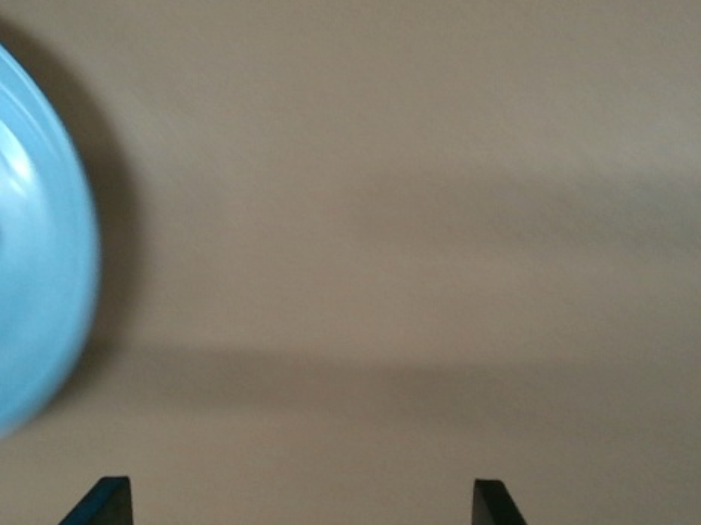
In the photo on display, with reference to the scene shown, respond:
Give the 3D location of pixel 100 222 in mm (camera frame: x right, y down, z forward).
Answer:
(-110, -18, 252)

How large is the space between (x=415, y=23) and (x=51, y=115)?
14.9 cm

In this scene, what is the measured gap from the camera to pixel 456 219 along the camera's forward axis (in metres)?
0.252

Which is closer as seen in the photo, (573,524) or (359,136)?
(359,136)

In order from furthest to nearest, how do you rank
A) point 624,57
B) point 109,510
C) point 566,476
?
point 566,476 > point 624,57 > point 109,510

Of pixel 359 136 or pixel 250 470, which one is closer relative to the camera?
pixel 359 136

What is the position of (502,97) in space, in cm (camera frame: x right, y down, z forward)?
(6.3, -6.9, 24.5)

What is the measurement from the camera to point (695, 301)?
10.13 inches

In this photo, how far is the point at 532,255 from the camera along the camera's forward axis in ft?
0.835

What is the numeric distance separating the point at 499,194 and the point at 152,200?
150mm

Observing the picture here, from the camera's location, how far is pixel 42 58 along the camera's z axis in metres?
0.243

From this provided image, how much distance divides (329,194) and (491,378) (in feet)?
0.365

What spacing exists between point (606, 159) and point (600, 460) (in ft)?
0.455

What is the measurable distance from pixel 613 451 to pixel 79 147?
10.95 inches

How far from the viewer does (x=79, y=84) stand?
244 millimetres

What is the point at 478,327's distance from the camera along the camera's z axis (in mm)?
259

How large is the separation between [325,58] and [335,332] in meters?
0.117

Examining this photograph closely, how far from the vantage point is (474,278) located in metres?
0.256

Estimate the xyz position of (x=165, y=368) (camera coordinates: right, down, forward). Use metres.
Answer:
(-0.085, 0.049, 0.262)

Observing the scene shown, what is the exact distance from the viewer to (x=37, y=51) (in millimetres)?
242

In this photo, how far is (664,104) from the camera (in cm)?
24.5

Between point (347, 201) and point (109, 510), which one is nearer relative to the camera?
point (109, 510)

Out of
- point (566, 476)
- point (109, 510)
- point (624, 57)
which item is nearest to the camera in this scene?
point (109, 510)
